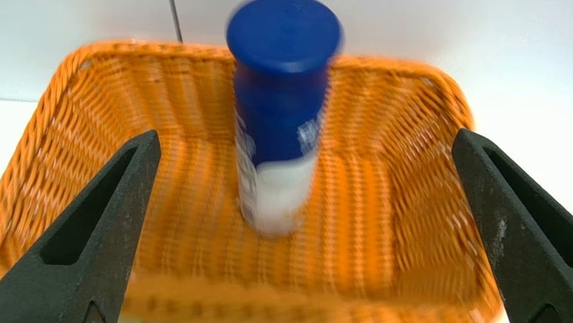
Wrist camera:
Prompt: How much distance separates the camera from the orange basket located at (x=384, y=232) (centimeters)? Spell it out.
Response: Thirty-three centimetres.

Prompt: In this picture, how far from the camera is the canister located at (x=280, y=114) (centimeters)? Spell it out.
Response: Twenty-one centimetres.

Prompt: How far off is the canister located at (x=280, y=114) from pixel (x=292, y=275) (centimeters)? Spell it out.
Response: Fifteen centimetres.

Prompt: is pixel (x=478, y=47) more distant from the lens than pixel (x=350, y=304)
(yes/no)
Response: Yes.

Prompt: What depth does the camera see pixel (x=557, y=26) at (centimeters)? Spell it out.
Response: Thirty centimetres.

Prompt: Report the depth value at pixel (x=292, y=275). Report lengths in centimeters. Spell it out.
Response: Thirty-one centimetres.

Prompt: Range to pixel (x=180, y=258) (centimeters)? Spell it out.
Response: Thirty-one centimetres.

